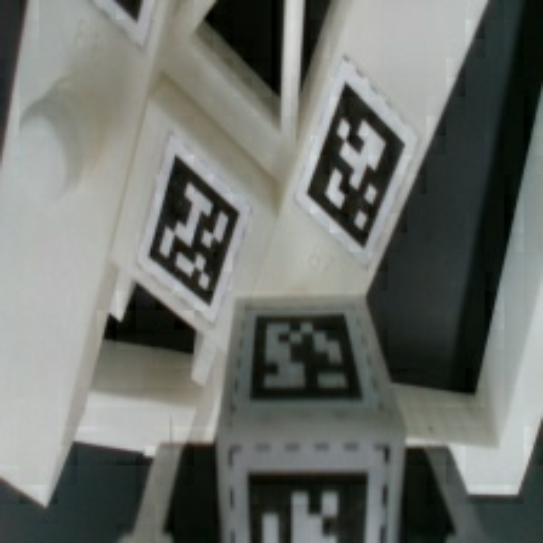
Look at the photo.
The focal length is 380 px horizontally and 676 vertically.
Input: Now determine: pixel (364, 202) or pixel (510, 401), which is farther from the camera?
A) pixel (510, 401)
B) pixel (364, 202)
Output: A
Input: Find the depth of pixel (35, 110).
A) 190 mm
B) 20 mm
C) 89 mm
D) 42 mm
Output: C
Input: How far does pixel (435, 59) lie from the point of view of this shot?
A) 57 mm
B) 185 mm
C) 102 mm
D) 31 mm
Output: C
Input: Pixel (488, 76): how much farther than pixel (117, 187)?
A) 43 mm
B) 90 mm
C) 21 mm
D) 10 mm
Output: B
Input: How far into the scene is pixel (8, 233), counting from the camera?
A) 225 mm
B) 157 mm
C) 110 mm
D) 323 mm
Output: C
